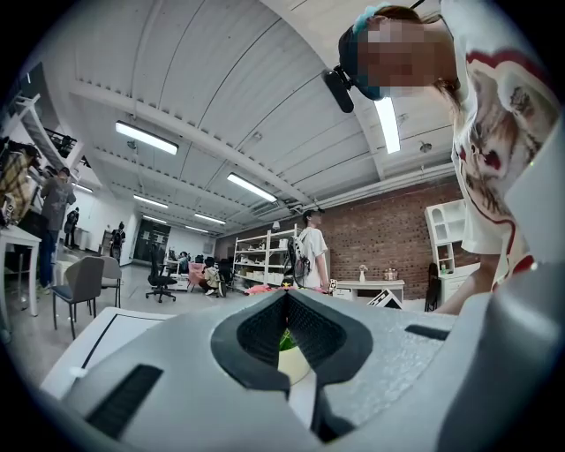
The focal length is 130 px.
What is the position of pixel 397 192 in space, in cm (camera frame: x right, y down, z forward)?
(244.1, -67.7, 232.7)

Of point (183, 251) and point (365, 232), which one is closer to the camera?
point (365, 232)

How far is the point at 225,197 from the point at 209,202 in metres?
0.855

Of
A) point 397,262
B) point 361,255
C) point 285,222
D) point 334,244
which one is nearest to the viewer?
point 397,262

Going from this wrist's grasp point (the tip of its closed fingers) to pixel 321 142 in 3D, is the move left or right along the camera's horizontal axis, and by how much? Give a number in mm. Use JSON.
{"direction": "right", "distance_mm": 622}

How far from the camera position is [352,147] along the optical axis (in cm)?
200.0

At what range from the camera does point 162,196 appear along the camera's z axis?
3.831m

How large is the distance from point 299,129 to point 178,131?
188.7cm

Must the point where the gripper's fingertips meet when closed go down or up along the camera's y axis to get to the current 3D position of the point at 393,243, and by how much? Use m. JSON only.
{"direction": "down", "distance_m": 0.325}

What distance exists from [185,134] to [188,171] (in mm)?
1424

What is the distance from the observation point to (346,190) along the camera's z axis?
3.242 metres

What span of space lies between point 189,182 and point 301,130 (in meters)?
3.217

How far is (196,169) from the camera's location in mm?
2697

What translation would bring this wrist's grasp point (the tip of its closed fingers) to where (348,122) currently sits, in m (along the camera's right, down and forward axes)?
(0.928, -1.549, 1.451)

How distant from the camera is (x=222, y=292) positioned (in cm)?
340.8

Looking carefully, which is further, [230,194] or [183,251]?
[183,251]

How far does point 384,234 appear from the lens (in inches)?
93.57

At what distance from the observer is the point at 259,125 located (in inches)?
68.68

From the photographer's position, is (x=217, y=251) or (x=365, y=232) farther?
(x=217, y=251)

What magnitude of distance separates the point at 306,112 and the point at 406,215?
2.626 meters

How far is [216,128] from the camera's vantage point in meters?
1.741

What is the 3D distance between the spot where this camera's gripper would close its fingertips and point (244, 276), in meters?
4.529

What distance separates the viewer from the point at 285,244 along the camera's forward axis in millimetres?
3508

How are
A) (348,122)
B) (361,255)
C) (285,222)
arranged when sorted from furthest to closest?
1. (285,222)
2. (361,255)
3. (348,122)

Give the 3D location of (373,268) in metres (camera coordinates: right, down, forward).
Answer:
(1.836, 0.915, 2.364)

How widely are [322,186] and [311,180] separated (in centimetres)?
39.3

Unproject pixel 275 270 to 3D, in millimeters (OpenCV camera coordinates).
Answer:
(-244, 1360, 3784)
